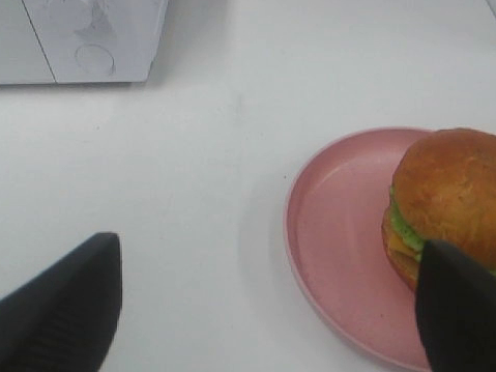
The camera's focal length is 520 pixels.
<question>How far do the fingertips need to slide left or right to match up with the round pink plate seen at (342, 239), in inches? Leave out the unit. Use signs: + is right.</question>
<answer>2.3</answer>
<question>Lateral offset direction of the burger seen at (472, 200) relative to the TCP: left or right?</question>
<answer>right</answer>
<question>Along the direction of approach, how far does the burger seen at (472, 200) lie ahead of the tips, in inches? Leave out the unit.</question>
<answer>6.8</answer>
